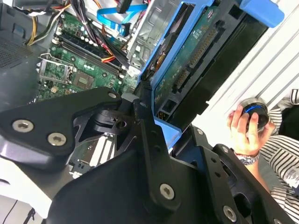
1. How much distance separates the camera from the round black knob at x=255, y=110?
436mm
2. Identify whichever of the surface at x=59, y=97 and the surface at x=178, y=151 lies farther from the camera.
the surface at x=178, y=151
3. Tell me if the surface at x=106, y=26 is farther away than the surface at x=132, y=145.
yes
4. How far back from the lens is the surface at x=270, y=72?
427mm
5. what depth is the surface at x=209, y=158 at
92mm
